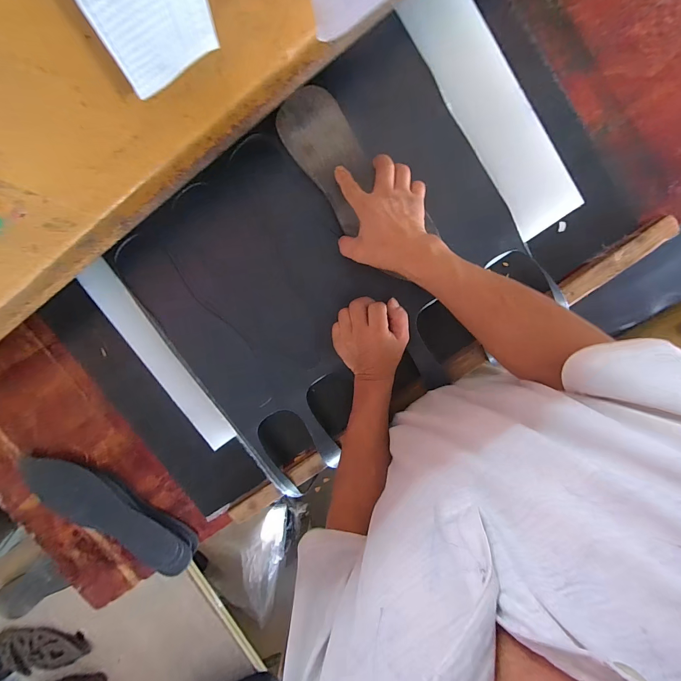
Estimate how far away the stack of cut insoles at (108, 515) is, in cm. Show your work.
Edge pixels: (21, 459), (192, 559)
Actual size: about 37.4 cm
Apparent size = sqrt((192 - 21)^2 + (559 - 459)^2) = 198 px
Focal length: about 320 px
Depth = focal length * actual size / apparent size = 320 * 37.4 / 198 = 60.4 cm
